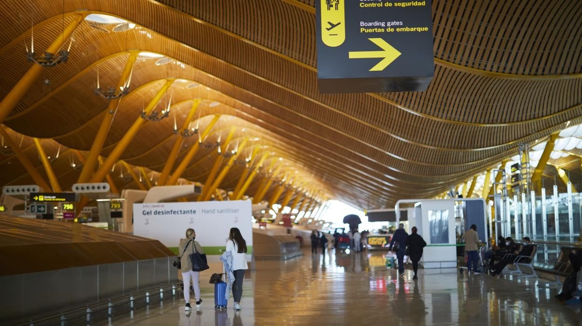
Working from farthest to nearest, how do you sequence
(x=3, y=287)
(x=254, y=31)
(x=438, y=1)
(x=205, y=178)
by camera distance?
1. (x=205, y=178)
2. (x=254, y=31)
3. (x=438, y=1)
4. (x=3, y=287)

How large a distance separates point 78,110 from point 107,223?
7.33 m

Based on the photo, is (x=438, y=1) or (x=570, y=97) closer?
(x=438, y=1)

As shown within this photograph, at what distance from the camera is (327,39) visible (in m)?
8.16

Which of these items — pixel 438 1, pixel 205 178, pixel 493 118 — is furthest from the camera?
pixel 205 178

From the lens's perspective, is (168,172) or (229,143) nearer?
(168,172)

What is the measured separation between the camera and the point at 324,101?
2588cm

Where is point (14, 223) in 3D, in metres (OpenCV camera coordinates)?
(-4.55, 0.99, 10.74)

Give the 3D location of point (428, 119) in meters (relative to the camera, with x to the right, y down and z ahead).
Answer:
(5.28, -1.66, 25.11)

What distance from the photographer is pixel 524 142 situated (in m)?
27.3

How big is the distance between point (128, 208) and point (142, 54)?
337 inches

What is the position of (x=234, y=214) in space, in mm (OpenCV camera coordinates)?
(-1616, 1469, 18797)

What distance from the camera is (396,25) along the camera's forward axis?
8.14 metres

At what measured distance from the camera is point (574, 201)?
47.8 ft

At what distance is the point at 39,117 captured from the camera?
36.1 metres

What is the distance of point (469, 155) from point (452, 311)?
75.7 ft

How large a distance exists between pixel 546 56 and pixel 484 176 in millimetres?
48558

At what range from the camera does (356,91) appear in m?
8.72

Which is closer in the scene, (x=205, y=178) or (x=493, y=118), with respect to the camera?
(x=493, y=118)

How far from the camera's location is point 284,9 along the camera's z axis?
18.2m

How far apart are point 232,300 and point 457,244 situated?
505 inches

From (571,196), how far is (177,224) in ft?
34.6

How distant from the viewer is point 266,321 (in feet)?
29.2
